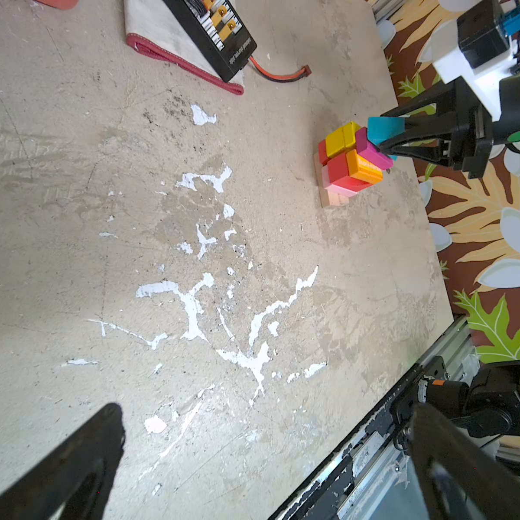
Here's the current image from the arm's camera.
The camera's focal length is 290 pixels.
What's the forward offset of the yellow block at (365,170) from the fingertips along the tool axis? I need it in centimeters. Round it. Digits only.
31
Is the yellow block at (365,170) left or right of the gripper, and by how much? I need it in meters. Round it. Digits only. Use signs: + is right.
0.13
